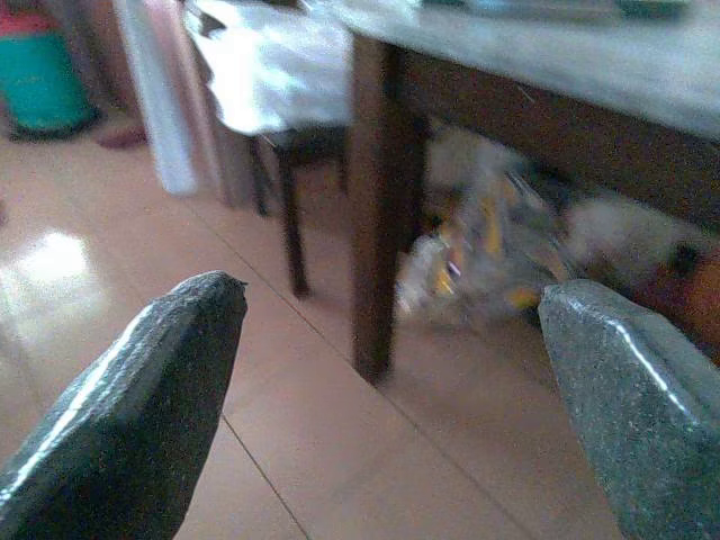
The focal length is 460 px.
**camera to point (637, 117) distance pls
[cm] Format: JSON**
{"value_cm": 35.7}

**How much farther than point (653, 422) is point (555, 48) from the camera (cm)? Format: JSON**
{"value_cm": 29.6}

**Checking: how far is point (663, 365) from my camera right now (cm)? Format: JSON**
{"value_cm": 6.5}

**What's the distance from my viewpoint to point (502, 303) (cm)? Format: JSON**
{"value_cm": 92.4}

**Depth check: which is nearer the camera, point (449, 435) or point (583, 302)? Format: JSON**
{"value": "point (583, 302)"}

